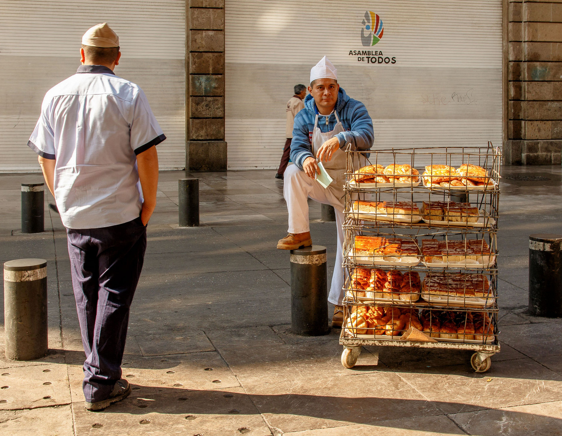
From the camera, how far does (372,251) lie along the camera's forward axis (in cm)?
389

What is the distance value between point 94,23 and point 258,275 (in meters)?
11.7

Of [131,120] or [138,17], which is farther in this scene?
[138,17]

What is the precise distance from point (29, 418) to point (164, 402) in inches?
27.5

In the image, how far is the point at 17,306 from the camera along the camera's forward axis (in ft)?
13.1

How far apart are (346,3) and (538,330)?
14.0 metres

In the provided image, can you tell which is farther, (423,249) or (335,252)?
(335,252)

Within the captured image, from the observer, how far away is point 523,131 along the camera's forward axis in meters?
17.6

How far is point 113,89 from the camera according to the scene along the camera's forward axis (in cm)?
322

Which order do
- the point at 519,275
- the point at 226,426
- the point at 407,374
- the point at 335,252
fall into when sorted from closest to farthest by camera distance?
the point at 226,426 → the point at 407,374 → the point at 519,275 → the point at 335,252

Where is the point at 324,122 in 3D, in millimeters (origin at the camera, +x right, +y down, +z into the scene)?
(317, -704, 4566)

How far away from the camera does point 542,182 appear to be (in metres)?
13.9

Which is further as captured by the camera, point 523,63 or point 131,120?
point 523,63

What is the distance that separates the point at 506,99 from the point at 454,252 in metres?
15.6

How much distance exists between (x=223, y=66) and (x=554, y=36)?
9.24 metres

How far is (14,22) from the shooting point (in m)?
14.9

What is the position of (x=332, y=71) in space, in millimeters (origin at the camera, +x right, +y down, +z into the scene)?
(369, -1046, 4449)

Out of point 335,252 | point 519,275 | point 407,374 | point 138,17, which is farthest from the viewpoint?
point 138,17

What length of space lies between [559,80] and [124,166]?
16900 mm

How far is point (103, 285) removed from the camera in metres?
3.37

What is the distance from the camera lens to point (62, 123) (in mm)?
3242

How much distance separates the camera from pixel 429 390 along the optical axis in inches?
141

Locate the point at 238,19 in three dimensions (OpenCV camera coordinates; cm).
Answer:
(-110, -517, 1620)
